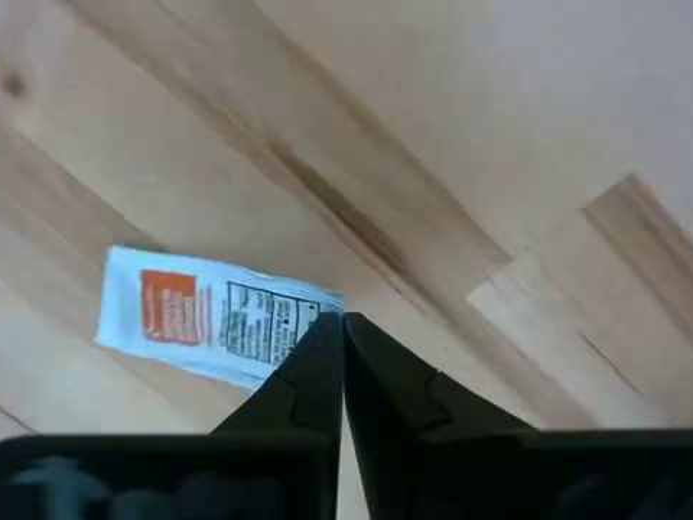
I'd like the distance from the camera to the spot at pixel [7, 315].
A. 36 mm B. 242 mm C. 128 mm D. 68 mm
C.

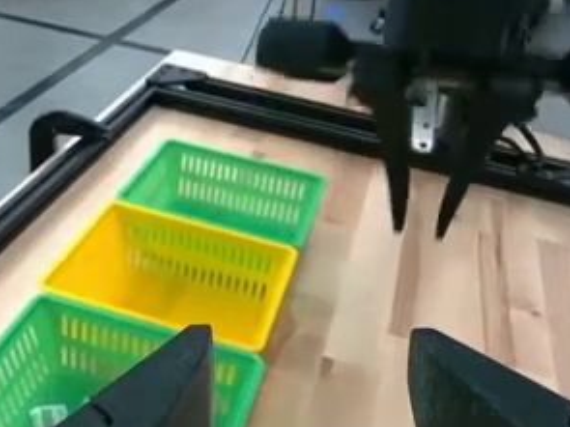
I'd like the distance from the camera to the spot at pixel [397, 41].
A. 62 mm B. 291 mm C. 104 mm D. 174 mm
B.

